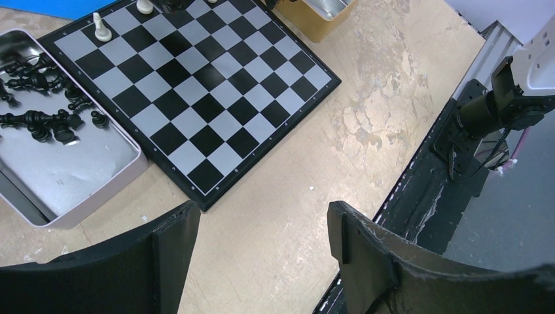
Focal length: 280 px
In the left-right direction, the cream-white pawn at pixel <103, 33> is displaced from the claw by 21.0 centimeters to the left.
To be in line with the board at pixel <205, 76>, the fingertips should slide 9.3 centimeters to the left.
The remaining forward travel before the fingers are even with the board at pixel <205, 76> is 25.0 centimeters.
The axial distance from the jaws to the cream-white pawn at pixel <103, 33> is 26.2 centimeters.
